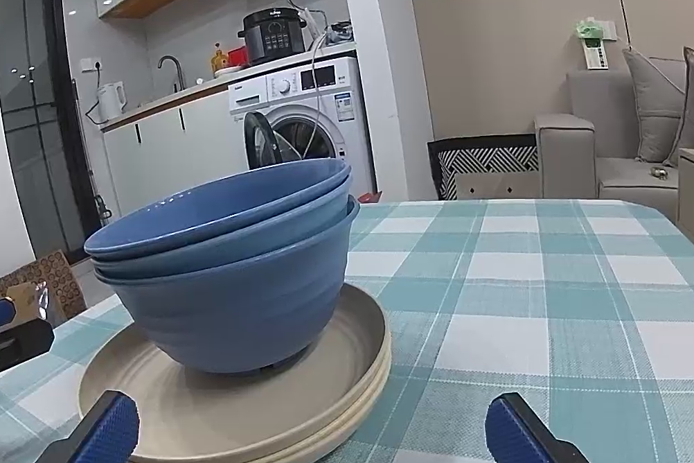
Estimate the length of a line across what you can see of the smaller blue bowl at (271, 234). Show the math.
Physical size ~ 12.5 cm
Edge pixels: (110, 279), (347, 203)
Size in the image = sqrt((347 - 110)**2 + (279 - 203)**2) = 249 px
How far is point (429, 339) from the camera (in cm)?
29.8
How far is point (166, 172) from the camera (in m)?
2.270
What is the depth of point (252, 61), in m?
1.761
